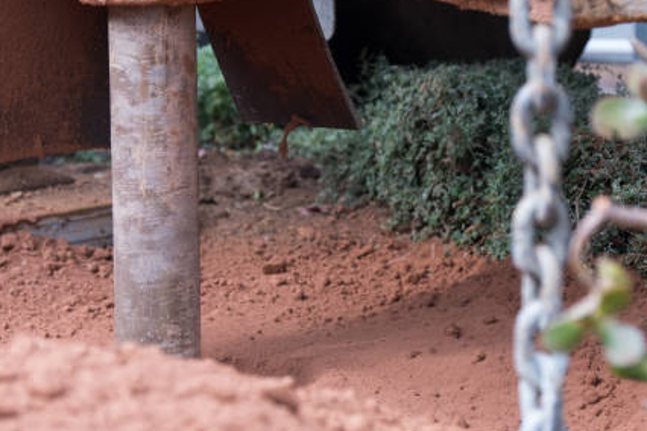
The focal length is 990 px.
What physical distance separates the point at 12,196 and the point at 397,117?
1.90 metres

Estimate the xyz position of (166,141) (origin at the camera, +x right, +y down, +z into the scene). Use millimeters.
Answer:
(-469, -220, 2976)

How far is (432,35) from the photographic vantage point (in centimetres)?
605

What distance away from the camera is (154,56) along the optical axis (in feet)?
9.58

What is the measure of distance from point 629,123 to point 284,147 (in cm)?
272

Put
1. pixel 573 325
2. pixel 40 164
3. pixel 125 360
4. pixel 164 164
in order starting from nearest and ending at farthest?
pixel 573 325 → pixel 125 360 → pixel 164 164 → pixel 40 164

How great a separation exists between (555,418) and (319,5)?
4638mm

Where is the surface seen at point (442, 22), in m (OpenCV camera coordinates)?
(0.73, -1.18, 6.01)

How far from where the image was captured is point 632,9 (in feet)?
6.83

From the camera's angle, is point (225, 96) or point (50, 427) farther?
point (225, 96)

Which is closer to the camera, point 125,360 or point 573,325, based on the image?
point 573,325

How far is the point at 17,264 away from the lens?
4.34 meters

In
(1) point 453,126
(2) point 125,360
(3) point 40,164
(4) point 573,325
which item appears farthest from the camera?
(3) point 40,164

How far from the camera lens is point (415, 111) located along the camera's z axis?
468cm

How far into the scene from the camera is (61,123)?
12.6 ft

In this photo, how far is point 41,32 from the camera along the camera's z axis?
11.7 ft

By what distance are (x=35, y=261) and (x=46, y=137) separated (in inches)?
30.0

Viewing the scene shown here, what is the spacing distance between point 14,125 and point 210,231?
1.46 m

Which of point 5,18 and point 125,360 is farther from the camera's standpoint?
point 5,18

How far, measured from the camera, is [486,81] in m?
4.56

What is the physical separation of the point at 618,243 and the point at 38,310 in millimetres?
2241

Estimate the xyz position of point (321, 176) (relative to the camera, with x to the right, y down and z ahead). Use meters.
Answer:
(-0.01, -0.22, 5.65)

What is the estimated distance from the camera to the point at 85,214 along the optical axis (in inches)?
188
